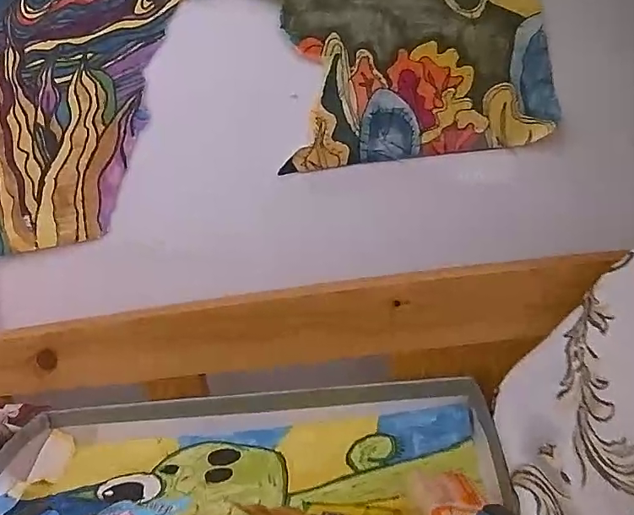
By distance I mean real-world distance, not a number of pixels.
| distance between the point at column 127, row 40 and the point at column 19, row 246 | 8.5 inches. |
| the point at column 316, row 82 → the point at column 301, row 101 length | 0.8 inches. |
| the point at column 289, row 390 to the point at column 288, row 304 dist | 2.6 inches. |
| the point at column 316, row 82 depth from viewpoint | 20.4 inches. |
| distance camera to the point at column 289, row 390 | 18.5 inches. |
